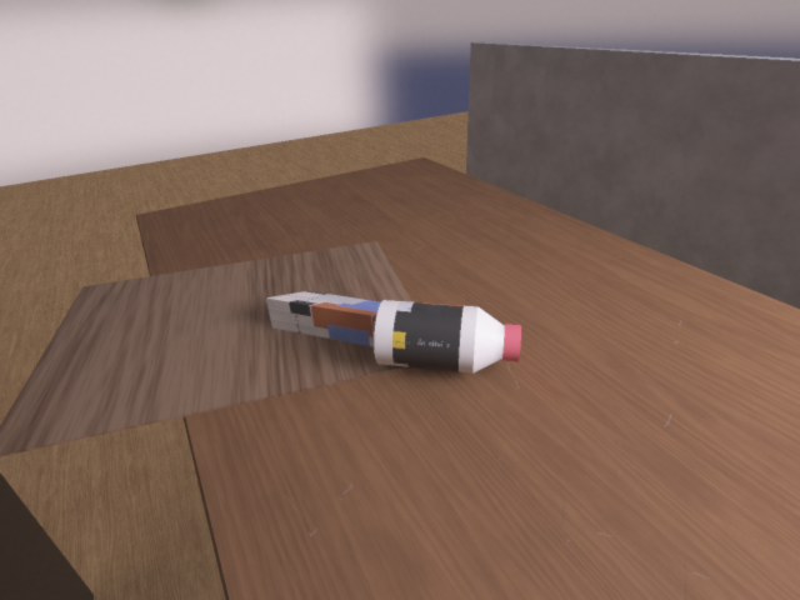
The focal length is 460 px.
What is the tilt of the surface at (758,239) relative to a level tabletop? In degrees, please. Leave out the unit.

90

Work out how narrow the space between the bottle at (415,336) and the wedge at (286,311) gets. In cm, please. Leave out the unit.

0.9

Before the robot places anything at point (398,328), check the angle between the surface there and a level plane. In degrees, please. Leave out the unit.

44

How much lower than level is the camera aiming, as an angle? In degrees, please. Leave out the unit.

32

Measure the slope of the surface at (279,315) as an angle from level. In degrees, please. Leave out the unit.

90

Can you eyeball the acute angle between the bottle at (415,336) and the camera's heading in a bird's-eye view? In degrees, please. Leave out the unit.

78

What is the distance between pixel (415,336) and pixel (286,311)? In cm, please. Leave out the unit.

14.2

